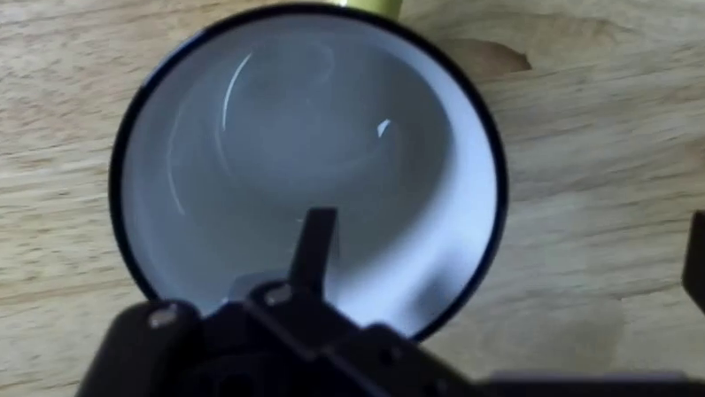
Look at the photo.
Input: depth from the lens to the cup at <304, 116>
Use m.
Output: 0.232 meters
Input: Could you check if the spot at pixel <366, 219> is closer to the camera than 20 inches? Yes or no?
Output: yes
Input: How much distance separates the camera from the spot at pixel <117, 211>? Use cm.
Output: 15.7 centimeters
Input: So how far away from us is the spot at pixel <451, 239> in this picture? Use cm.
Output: 18.7 centimeters
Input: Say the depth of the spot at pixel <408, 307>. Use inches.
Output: 7.1 inches
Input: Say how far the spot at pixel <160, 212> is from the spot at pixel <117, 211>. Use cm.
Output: 1.9 centimeters
